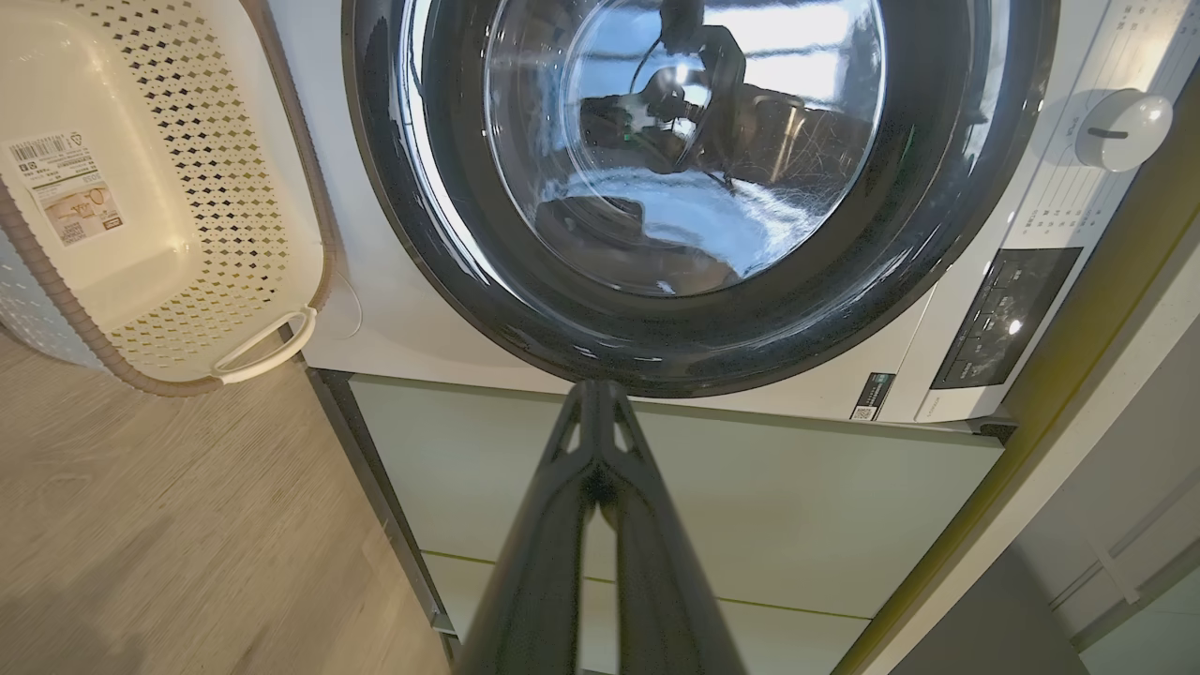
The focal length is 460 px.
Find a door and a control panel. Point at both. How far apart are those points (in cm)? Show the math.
Door: at (394, 187), depth ≈ 37.2 cm
Control panel: at (1003, 320), depth ≈ 39.6 cm
Offset in the image plane ≈ 54.1 cm
Depth offset = 39.6 − 37.2 = 2.4 cm
Straight-line distance = √(offset in the image plane² + depth offset²) = √(54.1² + 2.4²) = 54.2 cm
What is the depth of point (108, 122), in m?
0.356
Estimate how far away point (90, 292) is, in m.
0.354
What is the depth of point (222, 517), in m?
0.503
